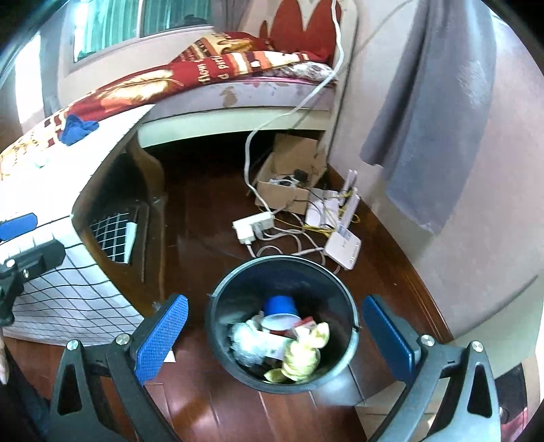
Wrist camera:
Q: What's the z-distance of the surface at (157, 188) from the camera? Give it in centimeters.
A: The depth is 65.5 cm.
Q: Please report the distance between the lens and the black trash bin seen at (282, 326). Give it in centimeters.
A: Close to 44.6 cm.
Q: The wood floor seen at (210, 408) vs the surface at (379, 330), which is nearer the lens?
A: Pretty sure it's the surface at (379, 330).
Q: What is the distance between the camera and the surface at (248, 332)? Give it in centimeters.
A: 38.4 cm.
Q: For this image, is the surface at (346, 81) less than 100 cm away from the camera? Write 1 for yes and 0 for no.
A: 1
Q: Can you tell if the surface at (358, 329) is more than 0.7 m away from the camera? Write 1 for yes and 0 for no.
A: 0
